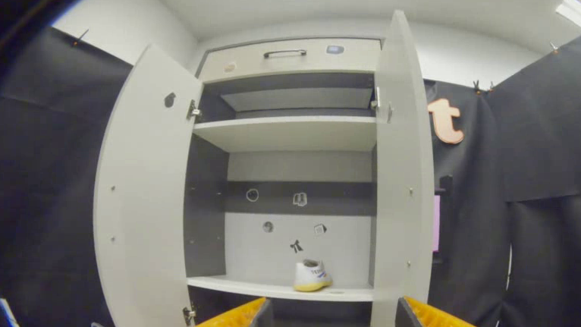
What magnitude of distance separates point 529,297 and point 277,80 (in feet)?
4.533

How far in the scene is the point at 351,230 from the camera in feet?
2.402

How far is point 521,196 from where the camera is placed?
72.0 cm

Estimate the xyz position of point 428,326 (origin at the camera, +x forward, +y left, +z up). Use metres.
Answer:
(0.083, -0.069, -0.094)

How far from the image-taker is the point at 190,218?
594 mm

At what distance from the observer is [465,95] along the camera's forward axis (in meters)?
1.092

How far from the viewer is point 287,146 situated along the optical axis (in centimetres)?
80.8

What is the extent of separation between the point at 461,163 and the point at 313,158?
746mm

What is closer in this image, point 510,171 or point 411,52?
point 411,52

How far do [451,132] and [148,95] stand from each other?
1256 mm

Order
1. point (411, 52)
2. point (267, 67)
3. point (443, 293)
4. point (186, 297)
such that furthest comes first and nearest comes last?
1. point (443, 293)
2. point (267, 67)
3. point (186, 297)
4. point (411, 52)

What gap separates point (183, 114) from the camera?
579mm

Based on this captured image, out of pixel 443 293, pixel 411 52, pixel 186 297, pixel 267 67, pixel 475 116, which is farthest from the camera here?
pixel 475 116

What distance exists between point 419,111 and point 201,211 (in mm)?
619

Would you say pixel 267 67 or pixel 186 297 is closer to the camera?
pixel 186 297

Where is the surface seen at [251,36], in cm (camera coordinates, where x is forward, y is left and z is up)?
(173.7, 37.0, 120.3)

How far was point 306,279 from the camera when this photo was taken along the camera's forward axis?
20.20 inches

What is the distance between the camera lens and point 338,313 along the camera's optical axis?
629 mm

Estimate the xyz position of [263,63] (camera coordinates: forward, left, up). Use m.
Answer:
(0.651, 0.089, 0.333)

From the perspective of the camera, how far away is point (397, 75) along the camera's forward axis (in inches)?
13.67

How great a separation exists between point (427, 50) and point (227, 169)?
4.875 ft

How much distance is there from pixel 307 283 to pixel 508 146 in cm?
118.9

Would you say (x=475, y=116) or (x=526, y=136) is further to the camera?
(x=475, y=116)
